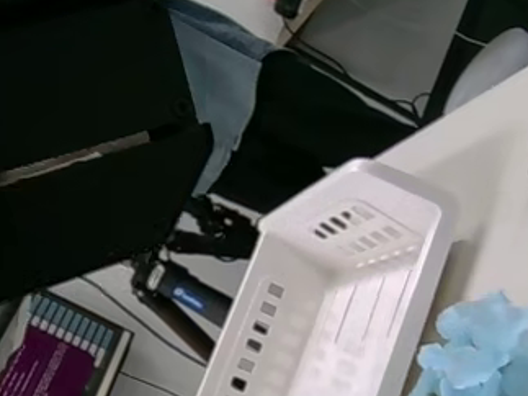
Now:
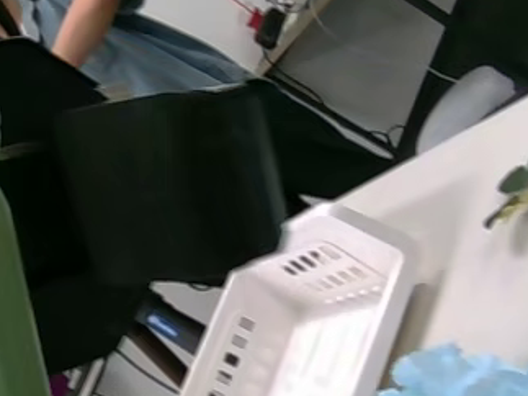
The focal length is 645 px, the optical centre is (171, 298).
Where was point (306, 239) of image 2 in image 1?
[338, 199]
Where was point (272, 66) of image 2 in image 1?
[293, 36]
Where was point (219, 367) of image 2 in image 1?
[248, 335]
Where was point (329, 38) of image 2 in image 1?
[351, 5]
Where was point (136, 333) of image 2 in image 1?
[162, 305]
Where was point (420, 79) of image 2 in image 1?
[447, 44]
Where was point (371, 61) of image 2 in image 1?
[396, 27]
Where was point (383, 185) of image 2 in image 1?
[415, 144]
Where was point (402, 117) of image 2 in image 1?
[428, 84]
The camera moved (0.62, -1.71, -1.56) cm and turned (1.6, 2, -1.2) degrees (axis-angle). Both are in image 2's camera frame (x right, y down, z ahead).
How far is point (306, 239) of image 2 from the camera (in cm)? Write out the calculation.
Match in image 1: (338, 199)
Lens distortion: small
Corrected for the turn = (338, 199) rotated by (-1.6, -2, 1.2) degrees = (315, 221)
Parallax in y = 221 − 239 = -18 px
Pixels from centre = 221 − 298 = -77 px
Depth = (focal length × move down − pixels from centre × move ahead) ÷ parallax = (645 × (-1.71) − (-77) × (-1.56)) ÷ (-18) = (-1102.95 − 120.12) ÷ (-18) = -1223.07 ÷ (-18) = 67.9 cm
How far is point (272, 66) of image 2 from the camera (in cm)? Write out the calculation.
Match in image 1: (293, 36)
Lens distortion: small
Corrected for the turn = (293, 36) rotated by (-1.6, -2, 1.2) degrees = (274, 61)
Parallax in y = 61 − 66 = -5 px, too small to triangulate
Depth ≈ 252.0 cm
